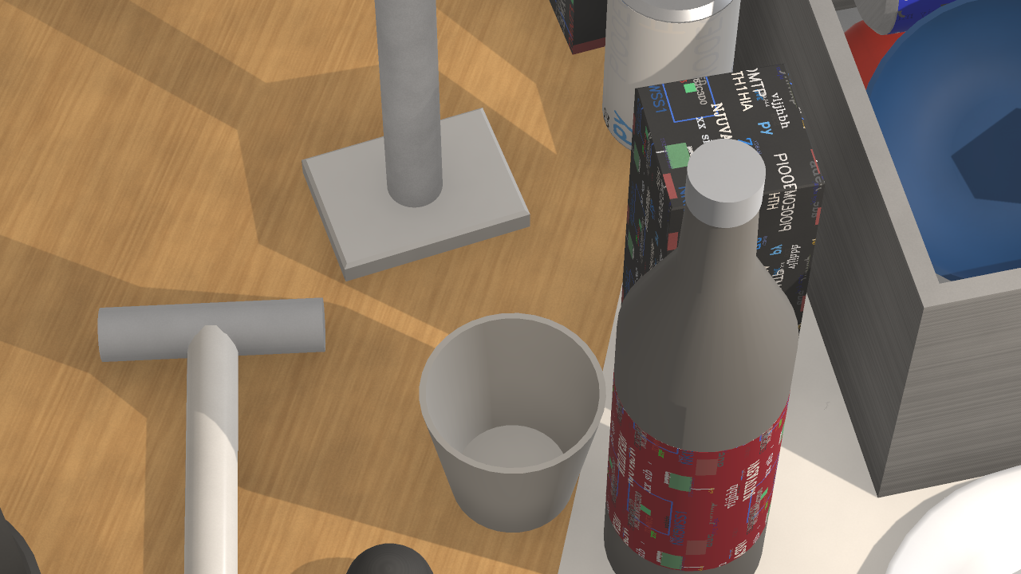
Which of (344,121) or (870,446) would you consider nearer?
(870,446)

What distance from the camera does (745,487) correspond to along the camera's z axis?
115.5 cm

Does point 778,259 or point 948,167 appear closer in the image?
point 778,259

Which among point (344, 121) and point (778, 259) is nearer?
point (778, 259)

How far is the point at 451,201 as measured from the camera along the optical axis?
53.27 inches

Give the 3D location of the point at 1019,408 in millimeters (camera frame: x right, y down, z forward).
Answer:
(236, 56, 1231)

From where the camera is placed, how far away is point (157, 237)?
135.9cm

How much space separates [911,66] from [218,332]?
0.362m

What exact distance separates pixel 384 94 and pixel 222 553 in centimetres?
23.4

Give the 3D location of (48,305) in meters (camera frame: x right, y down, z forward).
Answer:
(-0.233, 0.009, 1.336)

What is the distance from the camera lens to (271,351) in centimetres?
130.9

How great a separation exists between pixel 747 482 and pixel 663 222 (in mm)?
120

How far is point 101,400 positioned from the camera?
4.285 ft

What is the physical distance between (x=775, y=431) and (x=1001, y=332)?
115 mm

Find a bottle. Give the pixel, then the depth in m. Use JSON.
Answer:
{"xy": [700, 386], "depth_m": 1.081}

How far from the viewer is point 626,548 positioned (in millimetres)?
1221

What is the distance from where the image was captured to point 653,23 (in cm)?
129.0

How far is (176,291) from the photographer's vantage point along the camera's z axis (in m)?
1.341
